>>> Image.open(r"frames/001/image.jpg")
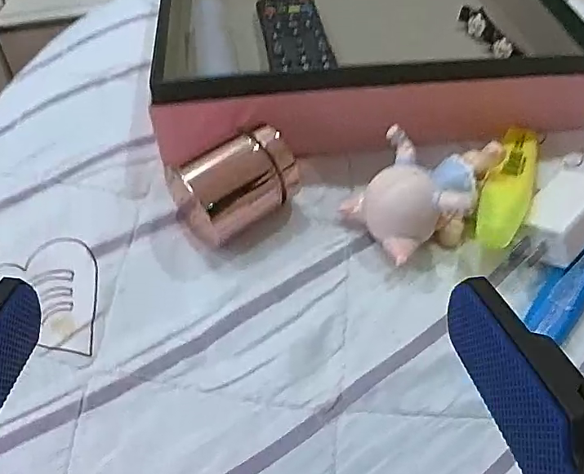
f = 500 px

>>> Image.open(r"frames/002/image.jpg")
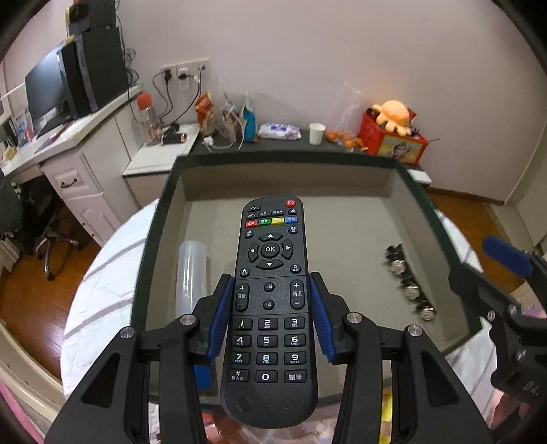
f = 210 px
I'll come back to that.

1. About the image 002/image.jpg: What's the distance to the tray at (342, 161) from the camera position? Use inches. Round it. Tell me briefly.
Roughly 9 in.
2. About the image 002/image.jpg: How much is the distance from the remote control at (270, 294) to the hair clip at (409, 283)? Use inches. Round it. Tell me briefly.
Close to 6 in.
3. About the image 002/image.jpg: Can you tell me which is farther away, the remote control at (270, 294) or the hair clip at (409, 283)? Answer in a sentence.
I'd go with the hair clip.
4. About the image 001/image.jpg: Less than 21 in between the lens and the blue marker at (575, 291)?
Yes
